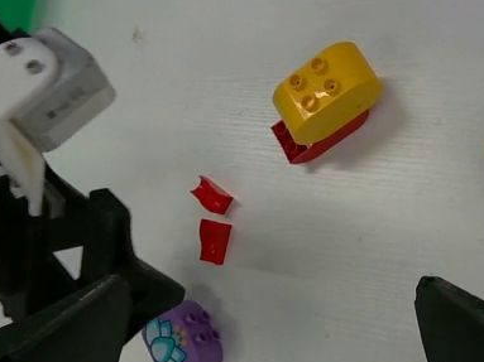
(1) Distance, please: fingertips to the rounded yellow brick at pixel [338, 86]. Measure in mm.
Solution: 170 millimetres
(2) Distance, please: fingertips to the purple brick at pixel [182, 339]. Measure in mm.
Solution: 217 millimetres
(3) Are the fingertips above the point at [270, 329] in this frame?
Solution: yes
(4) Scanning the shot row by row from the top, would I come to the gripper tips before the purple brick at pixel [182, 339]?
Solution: yes
